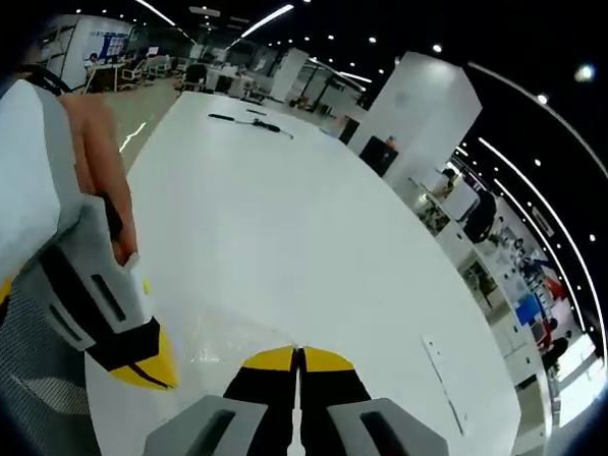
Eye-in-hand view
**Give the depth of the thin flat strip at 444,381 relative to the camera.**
11.9 inches

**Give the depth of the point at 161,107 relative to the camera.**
104.4 inches

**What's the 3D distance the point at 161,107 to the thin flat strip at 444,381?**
171.0 inches

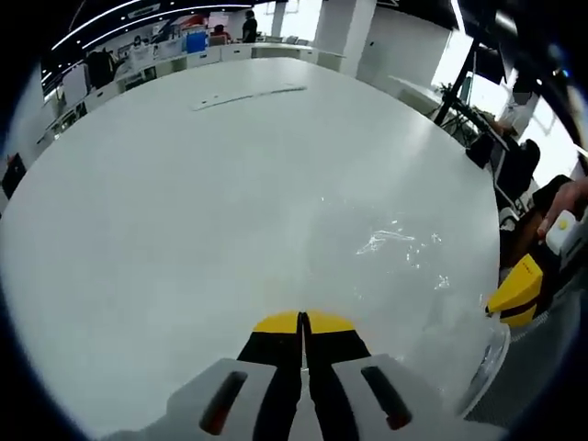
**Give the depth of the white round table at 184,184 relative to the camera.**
7.3 inches

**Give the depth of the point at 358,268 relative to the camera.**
6.5 inches

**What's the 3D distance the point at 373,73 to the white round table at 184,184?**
186.2 inches

